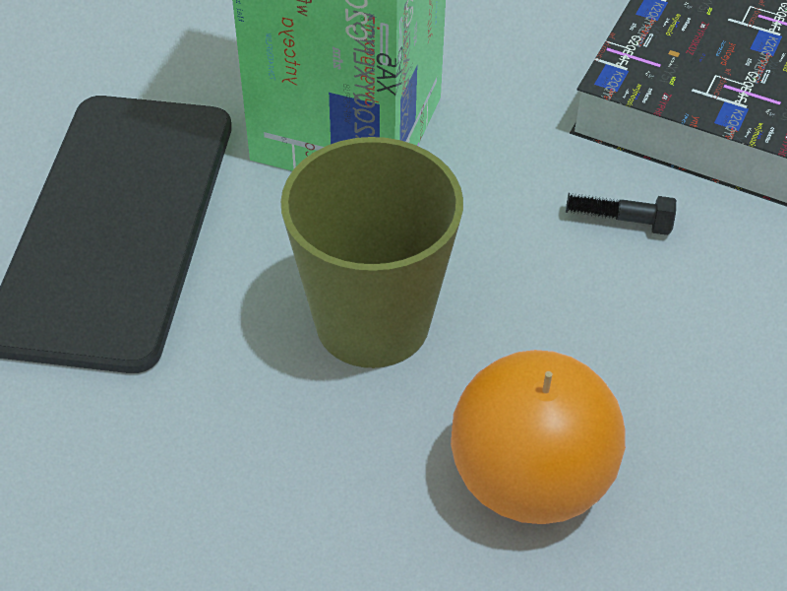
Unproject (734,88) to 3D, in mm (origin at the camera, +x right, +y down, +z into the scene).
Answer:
(163, -99, 600)

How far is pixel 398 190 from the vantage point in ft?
1.707

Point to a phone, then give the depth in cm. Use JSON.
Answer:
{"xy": [112, 234], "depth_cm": 56.4}

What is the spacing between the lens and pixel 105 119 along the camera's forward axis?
612 millimetres

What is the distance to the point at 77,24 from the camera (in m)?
0.671

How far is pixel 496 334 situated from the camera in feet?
1.776

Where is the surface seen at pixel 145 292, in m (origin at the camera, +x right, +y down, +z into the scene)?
(-0.108, -0.001, 0.544)

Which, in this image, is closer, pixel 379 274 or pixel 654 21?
pixel 379 274

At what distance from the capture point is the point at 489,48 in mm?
661

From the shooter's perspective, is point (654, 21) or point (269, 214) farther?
point (654, 21)

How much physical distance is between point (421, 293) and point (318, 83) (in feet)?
0.394

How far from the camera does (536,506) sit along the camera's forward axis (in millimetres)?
450

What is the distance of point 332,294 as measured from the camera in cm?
48.5

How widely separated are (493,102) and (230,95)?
0.133 m

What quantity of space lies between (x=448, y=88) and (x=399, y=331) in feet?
0.598

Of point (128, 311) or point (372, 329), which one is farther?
point (128, 311)

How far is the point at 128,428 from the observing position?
0.509m

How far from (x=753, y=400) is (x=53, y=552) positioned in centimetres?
28.7

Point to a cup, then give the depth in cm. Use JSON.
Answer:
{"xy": [372, 225], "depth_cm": 53.5}
